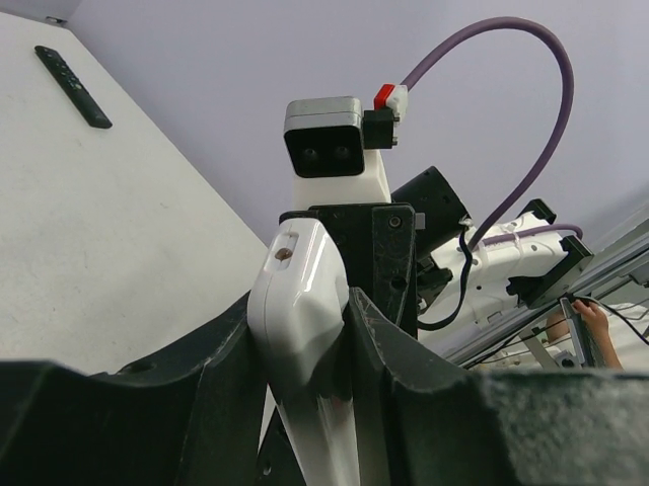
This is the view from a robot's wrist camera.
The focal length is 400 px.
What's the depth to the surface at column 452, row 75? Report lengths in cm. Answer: Roughly 71.4 centimeters from the viewpoint.
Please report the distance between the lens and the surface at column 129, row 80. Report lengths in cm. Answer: The camera is 78.7 centimeters from the surface at column 129, row 80.
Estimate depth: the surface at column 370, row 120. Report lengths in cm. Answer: 21.3 centimeters.
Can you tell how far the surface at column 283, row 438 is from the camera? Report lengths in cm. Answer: Estimated at 51.0 centimeters.
